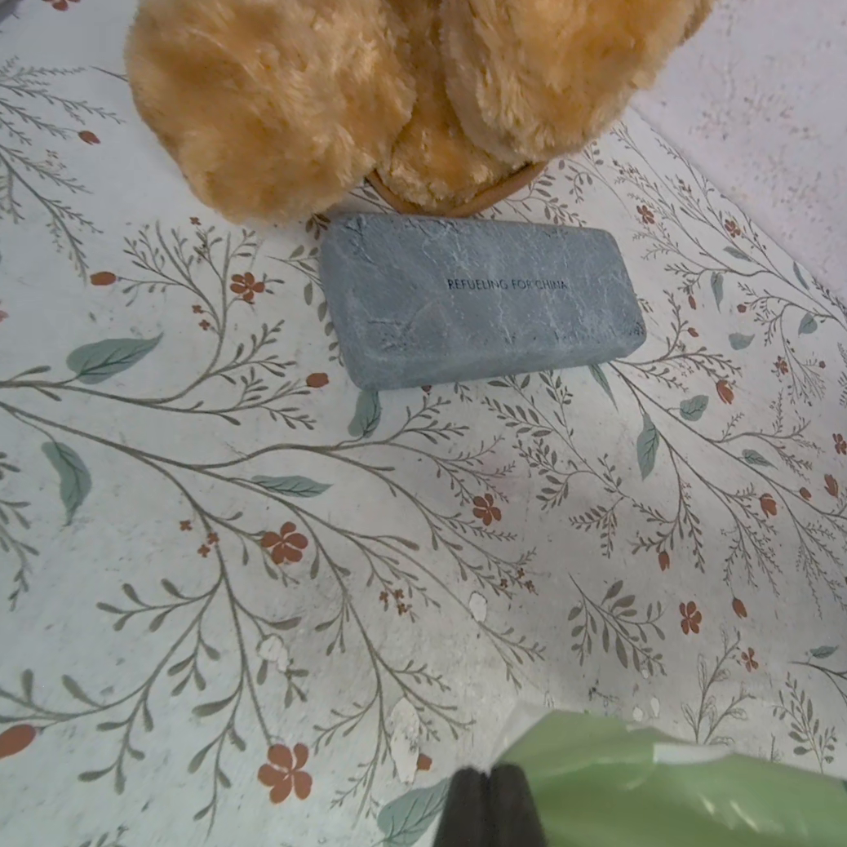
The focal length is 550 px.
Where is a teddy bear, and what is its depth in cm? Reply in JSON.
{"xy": [290, 96], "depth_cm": 17.6}
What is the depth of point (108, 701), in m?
0.18
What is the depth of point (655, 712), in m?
0.27
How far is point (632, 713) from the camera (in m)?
0.26
